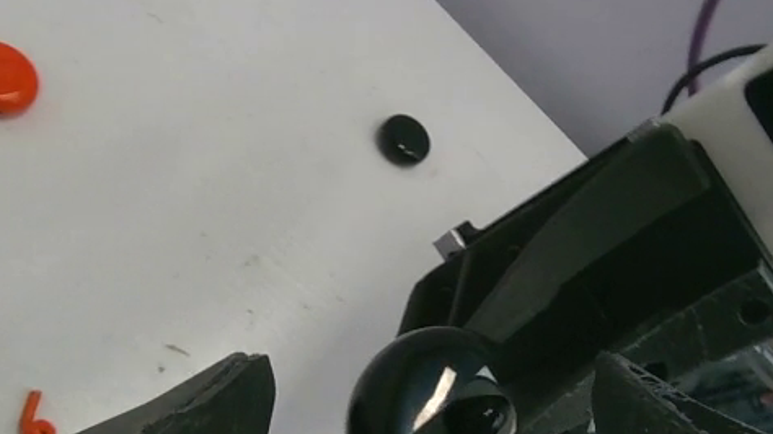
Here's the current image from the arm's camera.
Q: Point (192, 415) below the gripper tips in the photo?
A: yes
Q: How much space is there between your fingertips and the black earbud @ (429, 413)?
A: 0.6 in
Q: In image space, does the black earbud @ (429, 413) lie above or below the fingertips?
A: below
